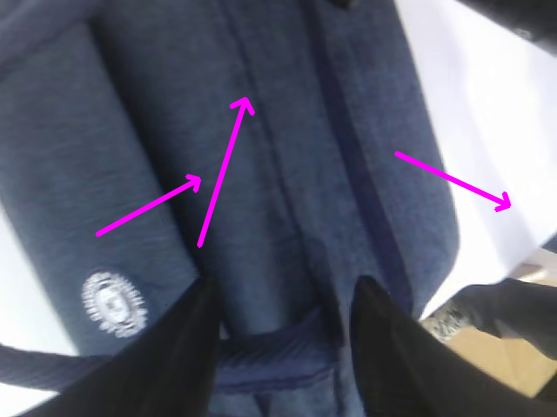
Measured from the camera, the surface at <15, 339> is 275 millimeters away.
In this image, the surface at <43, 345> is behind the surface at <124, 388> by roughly 213 millimeters.
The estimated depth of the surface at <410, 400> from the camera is 77 millimeters.
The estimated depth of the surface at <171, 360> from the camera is 79 millimeters.
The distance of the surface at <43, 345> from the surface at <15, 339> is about 17 millimeters.
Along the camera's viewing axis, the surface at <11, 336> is 274 millimeters out.
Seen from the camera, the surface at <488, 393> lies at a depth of 68 millimeters.
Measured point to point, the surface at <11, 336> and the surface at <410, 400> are 281 millimeters apart.
